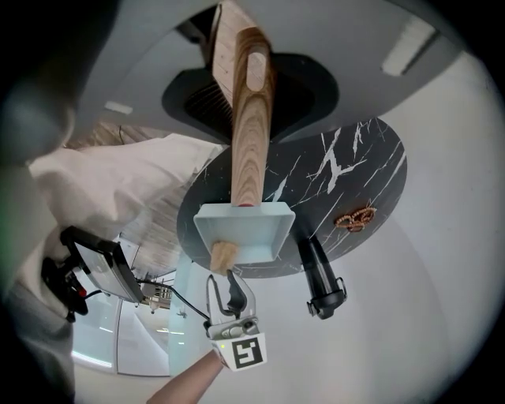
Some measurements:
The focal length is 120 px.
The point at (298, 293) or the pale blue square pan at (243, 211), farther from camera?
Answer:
point at (298, 293)
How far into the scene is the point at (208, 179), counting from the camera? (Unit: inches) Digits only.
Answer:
6.6
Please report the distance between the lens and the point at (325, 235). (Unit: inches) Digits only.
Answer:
13.0
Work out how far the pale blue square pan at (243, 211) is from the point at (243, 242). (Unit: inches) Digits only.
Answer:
5.7
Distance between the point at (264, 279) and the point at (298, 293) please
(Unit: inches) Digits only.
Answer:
12.5
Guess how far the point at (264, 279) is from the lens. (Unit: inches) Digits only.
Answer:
36.8
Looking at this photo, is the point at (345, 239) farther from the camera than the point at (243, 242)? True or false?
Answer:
true
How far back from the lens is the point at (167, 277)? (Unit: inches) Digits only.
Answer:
107.8
